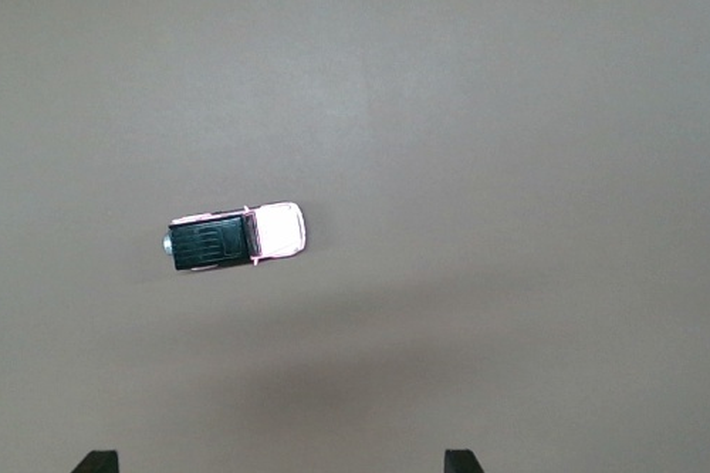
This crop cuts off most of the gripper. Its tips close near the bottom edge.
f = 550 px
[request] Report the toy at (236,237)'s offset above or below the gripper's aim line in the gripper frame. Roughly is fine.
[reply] 5 cm up.
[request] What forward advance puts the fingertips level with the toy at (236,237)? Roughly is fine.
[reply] 35 cm.
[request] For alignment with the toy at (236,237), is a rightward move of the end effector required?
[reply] No.
